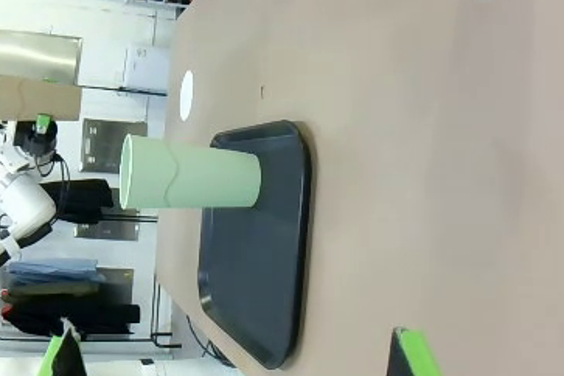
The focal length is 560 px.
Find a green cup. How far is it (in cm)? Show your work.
Location: (165, 174)
Opposite edges: (190, 146), (190, 207)
Apparent size = 207 - 146 = 61 px
True size: about 7.0 cm
Depth = focal length * true size / apparent size = 560 * 7.0 / 61 = 64.3 cm
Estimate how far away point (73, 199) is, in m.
4.05
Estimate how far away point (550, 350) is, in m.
0.26
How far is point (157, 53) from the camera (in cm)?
449.1
